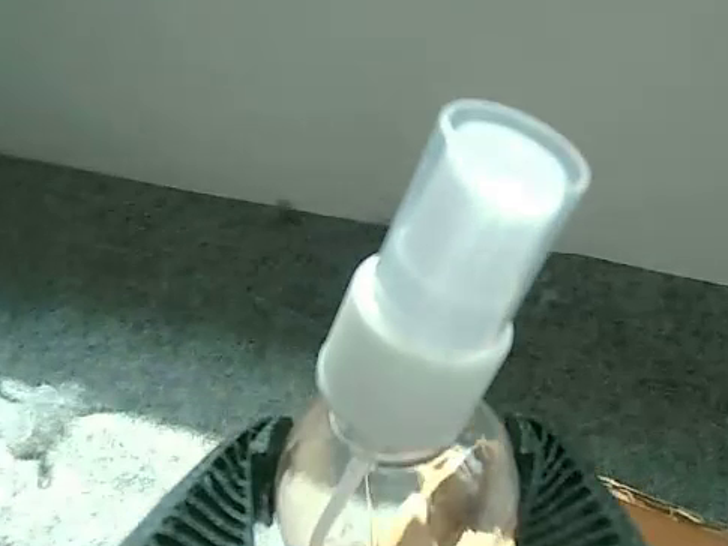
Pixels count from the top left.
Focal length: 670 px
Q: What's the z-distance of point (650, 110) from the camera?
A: 0.28 meters
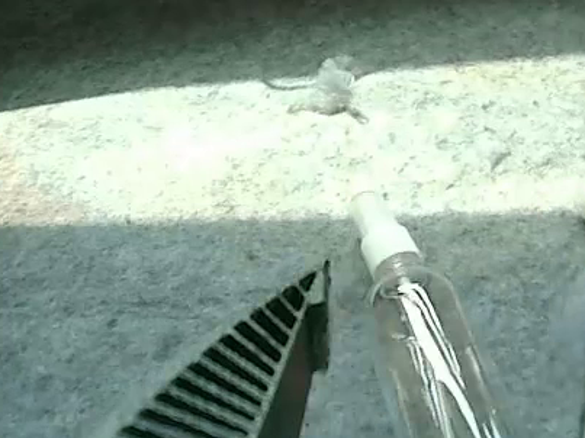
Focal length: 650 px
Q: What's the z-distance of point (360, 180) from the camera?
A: 0.32 meters
